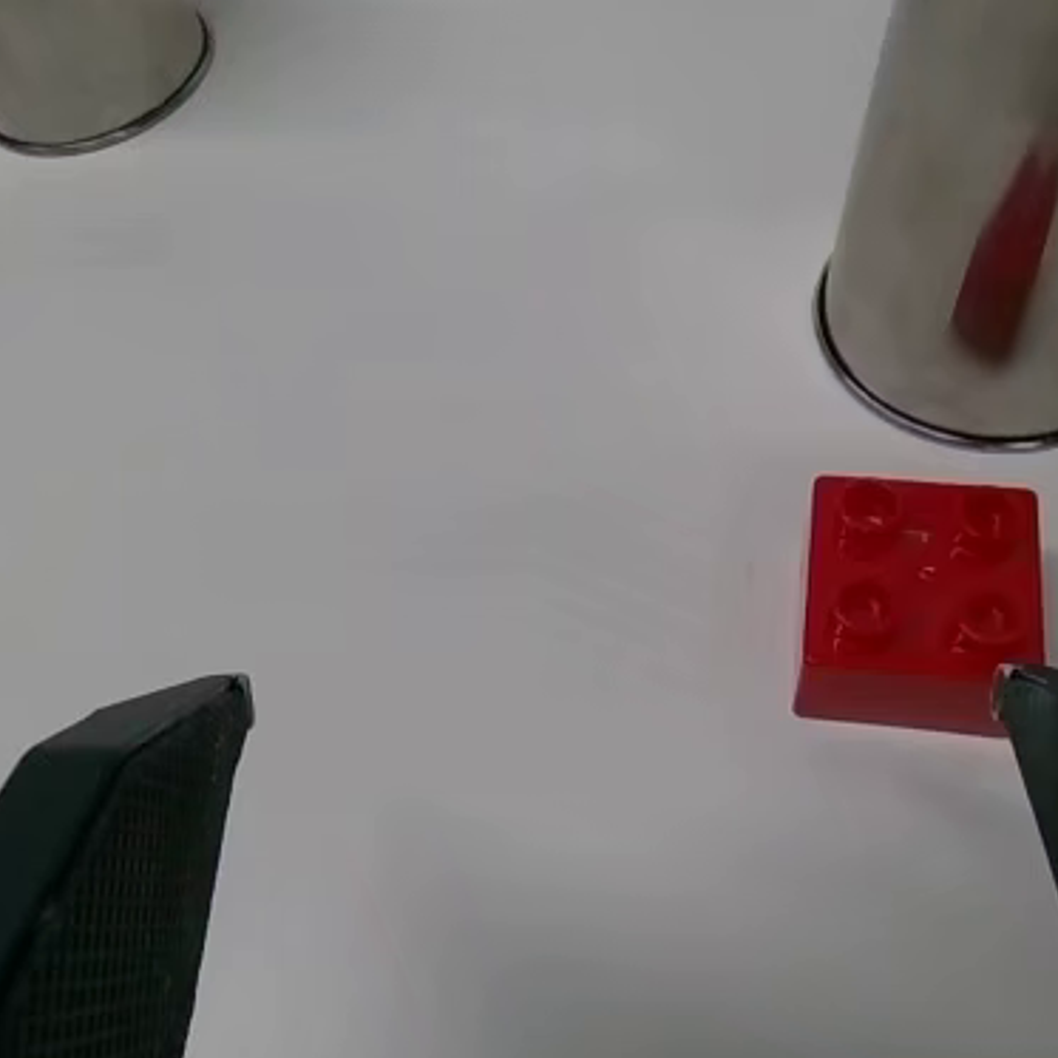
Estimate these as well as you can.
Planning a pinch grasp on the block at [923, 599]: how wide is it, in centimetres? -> 3.1
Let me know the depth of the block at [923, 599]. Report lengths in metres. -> 0.156
